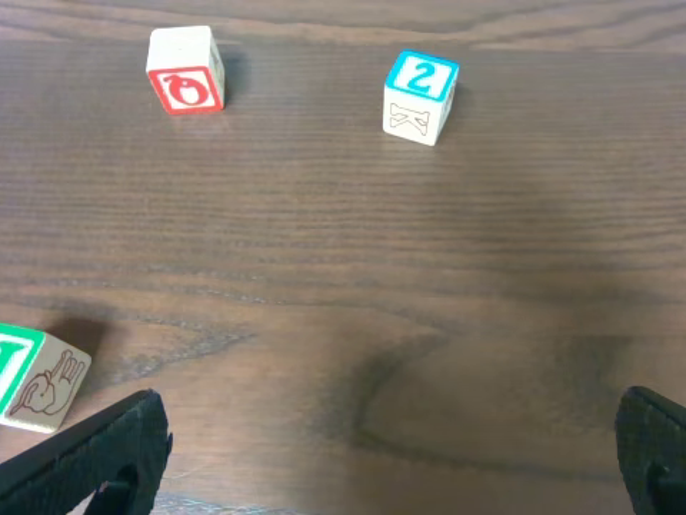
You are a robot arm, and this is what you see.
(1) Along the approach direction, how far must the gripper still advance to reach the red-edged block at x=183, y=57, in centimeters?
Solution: Something like 17.1cm.
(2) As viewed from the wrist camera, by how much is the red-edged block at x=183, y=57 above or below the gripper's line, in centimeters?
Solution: That's 6.6cm up, gripper frame.
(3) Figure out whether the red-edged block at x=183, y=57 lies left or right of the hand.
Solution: Left.
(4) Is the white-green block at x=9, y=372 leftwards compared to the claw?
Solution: Yep.
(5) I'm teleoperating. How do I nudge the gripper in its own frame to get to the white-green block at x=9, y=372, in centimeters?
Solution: It's 12.3cm left, 2.6cm down and 4.8cm forward in the gripper's frame.
